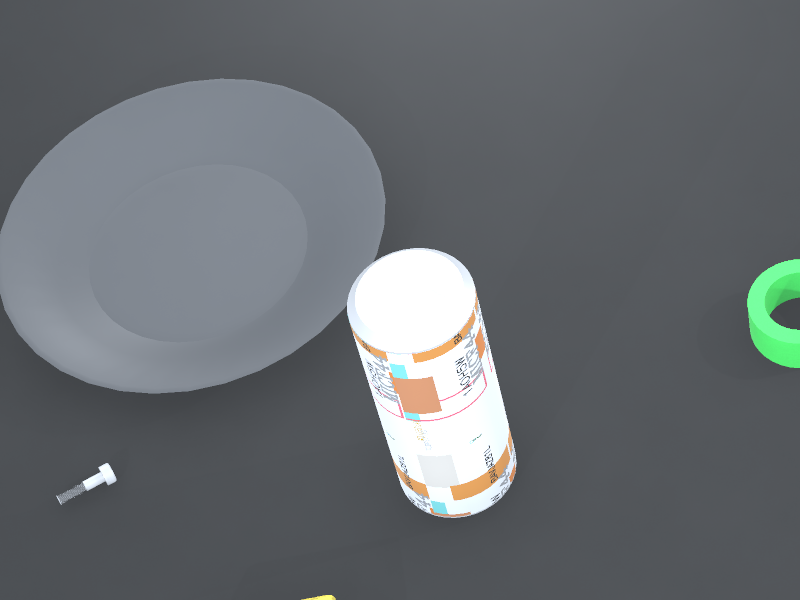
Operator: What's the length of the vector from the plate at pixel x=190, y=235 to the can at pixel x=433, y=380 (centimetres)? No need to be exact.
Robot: 25
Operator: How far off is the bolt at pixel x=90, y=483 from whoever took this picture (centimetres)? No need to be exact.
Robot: 113
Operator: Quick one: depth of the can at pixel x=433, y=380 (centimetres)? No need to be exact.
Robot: 100
